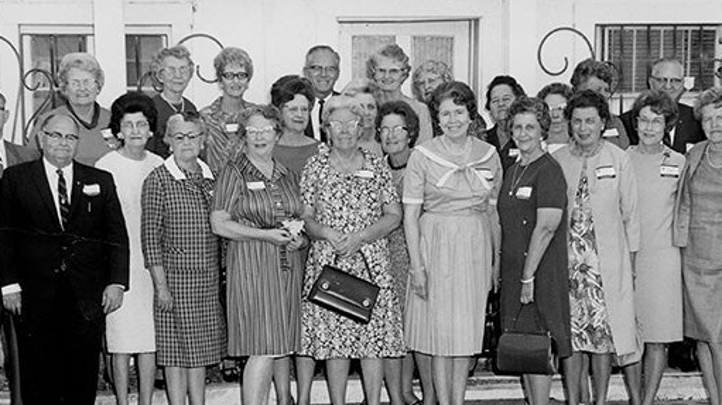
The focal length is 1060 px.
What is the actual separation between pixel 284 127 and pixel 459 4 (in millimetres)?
2374

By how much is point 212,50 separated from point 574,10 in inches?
104

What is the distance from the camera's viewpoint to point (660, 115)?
5.50 meters

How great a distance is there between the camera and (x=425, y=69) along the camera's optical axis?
6661 mm

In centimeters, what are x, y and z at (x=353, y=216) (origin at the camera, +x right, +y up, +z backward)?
(-4, -7, -537)

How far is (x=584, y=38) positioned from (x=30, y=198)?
428 cm

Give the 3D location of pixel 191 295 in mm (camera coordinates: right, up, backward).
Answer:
(-852, -469, -5340)

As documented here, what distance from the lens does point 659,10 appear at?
7742 millimetres

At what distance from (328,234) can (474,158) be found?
2.75 ft

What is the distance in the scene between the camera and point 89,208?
5161mm

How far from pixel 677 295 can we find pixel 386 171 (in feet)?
5.49

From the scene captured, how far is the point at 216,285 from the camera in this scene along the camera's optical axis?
5.42 metres

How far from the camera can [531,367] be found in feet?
17.1

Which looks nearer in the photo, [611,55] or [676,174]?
[676,174]

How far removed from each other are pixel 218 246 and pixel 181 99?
4.02ft

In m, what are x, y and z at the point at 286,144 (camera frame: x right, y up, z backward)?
(-0.41, 0.32, -5.85)

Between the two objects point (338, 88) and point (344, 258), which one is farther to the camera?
point (338, 88)

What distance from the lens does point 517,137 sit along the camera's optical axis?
208 inches

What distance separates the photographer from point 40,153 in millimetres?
5680

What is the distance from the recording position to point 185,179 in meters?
5.33

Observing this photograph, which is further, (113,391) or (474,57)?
(474,57)
